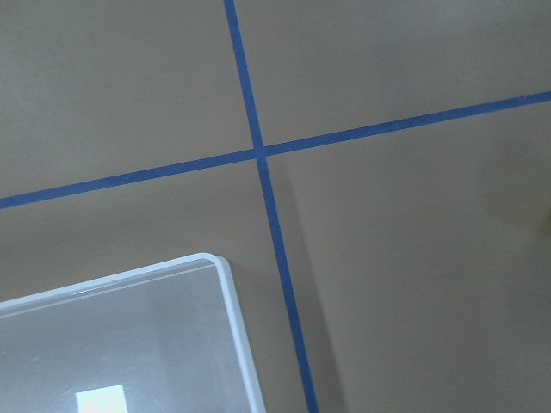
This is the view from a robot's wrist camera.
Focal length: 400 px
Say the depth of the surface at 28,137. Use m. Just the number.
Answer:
0.391
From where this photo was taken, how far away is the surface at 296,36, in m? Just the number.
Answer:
0.395
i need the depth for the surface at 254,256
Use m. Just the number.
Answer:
0.389
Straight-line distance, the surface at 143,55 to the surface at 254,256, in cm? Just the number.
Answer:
22.6
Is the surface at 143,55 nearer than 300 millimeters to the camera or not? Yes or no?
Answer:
no
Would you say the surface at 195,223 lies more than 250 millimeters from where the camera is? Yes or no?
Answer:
yes
